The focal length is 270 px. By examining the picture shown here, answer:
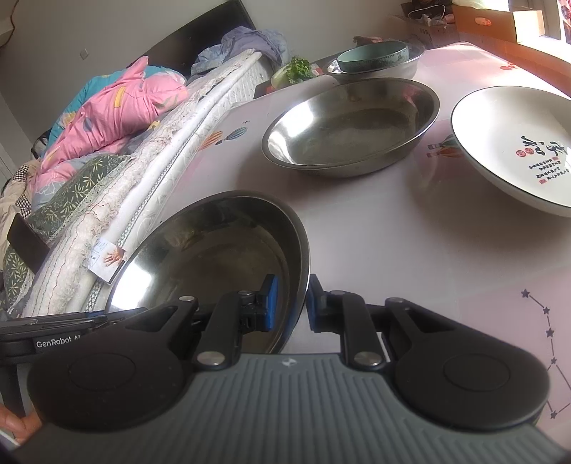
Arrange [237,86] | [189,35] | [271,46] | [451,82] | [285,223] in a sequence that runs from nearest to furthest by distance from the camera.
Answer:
[285,223] < [451,82] < [237,86] < [271,46] < [189,35]

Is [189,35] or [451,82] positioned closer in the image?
[451,82]

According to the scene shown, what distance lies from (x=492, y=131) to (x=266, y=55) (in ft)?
4.842

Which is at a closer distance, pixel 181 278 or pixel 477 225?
pixel 477 225

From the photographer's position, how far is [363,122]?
29.3cm

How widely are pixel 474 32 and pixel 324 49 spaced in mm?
1164

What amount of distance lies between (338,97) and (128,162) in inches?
16.24

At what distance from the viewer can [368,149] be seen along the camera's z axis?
10.07 inches

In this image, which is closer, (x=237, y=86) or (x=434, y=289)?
(x=434, y=289)

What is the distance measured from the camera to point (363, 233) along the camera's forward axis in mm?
194

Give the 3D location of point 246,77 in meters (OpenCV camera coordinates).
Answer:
(-0.198, -0.664, 1.127)

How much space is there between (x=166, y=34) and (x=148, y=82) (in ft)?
3.893

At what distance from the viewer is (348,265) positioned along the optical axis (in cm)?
18.0

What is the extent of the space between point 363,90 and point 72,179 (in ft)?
1.966

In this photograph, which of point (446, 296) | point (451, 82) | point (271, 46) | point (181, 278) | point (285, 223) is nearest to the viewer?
point (446, 296)

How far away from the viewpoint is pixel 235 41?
132.3cm

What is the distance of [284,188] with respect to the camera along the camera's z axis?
0.894 ft

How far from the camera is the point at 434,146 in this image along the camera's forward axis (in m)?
0.224

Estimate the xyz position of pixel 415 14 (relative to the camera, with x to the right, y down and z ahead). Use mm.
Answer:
(809, -1307, 1185)

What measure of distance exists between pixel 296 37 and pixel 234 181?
173.5 cm

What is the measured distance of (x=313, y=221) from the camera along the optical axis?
0.224 m

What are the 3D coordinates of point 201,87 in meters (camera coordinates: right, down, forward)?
(-0.296, -0.445, 0.798)

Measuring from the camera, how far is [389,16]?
4.444 ft
